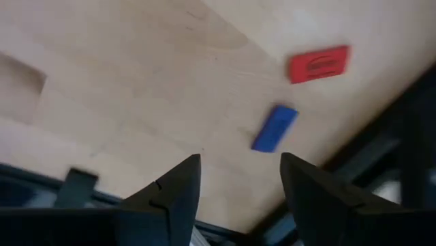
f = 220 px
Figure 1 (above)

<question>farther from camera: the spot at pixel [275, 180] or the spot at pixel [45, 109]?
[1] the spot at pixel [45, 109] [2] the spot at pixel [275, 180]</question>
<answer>[2] the spot at pixel [275, 180]</answer>
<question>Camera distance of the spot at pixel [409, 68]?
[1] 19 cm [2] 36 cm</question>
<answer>[1] 19 cm</answer>
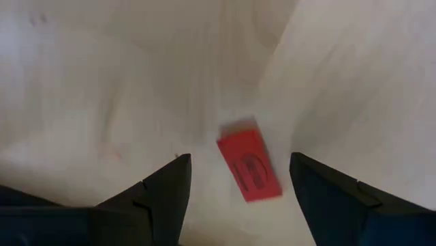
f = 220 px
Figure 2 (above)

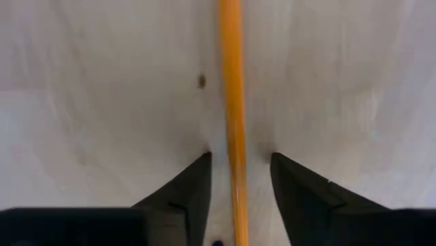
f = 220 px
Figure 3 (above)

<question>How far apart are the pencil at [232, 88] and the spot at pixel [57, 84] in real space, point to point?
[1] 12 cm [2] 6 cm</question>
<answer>[2] 6 cm</answer>
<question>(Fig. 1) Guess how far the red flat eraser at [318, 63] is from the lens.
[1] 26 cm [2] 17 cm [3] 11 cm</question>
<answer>[2] 17 cm</answer>
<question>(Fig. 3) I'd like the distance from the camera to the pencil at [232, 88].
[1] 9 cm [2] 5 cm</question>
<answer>[1] 9 cm</answer>
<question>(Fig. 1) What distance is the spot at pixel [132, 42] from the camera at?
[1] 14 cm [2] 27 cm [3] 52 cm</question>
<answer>[1] 14 cm</answer>
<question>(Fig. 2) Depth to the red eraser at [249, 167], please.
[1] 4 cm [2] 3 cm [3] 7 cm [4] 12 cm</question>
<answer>[4] 12 cm</answer>
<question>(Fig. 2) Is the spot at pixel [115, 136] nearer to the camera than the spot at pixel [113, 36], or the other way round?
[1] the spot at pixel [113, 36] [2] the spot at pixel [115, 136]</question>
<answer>[1] the spot at pixel [113, 36]</answer>
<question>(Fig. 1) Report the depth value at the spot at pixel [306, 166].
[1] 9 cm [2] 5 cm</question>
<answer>[1] 9 cm</answer>
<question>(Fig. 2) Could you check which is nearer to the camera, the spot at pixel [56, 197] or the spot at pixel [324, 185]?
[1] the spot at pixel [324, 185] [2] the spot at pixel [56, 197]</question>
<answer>[1] the spot at pixel [324, 185]</answer>
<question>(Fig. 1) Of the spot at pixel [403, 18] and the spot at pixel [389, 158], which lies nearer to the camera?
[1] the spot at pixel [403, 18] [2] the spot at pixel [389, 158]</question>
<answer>[1] the spot at pixel [403, 18]</answer>
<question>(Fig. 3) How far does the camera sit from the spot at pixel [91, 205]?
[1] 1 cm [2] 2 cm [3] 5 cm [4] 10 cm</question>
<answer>[4] 10 cm</answer>
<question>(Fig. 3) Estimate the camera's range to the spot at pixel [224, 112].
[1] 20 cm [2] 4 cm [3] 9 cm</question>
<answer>[3] 9 cm</answer>
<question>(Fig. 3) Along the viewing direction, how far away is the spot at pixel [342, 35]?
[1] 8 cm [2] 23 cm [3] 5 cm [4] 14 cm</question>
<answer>[1] 8 cm</answer>
